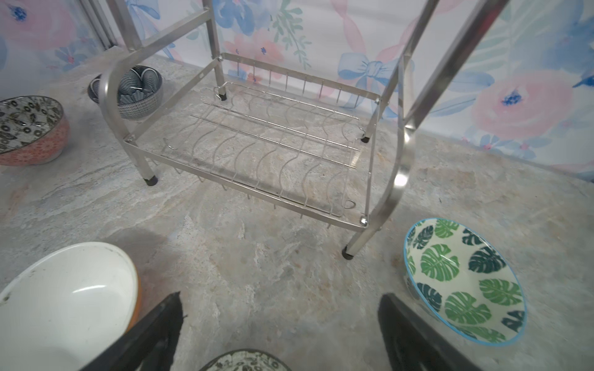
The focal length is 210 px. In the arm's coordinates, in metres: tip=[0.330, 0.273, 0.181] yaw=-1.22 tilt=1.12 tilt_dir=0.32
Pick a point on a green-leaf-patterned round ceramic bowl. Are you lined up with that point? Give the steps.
Green-leaf-patterned round ceramic bowl: at (465, 281)
Spot straight below the gripper: (267, 334)
Offset right in the picture ≈ 0.246 m
Offset up in the picture ≈ 0.049 m
Picture right, in the arm's axes = (cos(yaw), sin(yaw)) = (cos(-1.22), sin(-1.22)) = (0.344, -0.939)
Picture up, in the arm's axes = (-sin(yaw), cos(yaw)) = (0.939, 0.344)
Move = offset right × picture right + offset up × picture up = 0.246 × (0.344, -0.939) + 0.049 × (0.939, 0.344) = (0.131, -0.214) m
Target = tip + move = (0.330, 0.273) + (0.131, -0.214) = (0.461, 0.059) m
Length of the move = √(0.131² + (-0.214)²) = 0.251 m
Lined up (within 0.02 m)? 0.251 ≥ 0.02, so no
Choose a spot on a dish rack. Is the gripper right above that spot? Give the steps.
Dish rack: at (279, 143)
Spot straight below the gripper: (267, 334)
Offset right in the picture ≈ 0.013 m
Offset up in the picture ≈ 0.278 m
Picture right, in the arm's axes = (cos(yaw), sin(yaw)) = (cos(-1.22), sin(-1.22)) = (0.344, -0.939)
Picture up, in the arm's axes = (-sin(yaw), cos(yaw)) = (0.939, 0.344)
Move = offset right × picture right + offset up × picture up = 0.013 × (0.344, -0.939) + 0.278 × (0.939, 0.344) = (0.266, 0.083) m
Target = tip + move = (0.330, 0.273) + (0.266, 0.083) = (0.596, 0.356) m
Length of the move = √(0.266² + 0.083²) = 0.279 m
Lined up (within 0.02 m)? 0.279 ≥ 0.02, so no
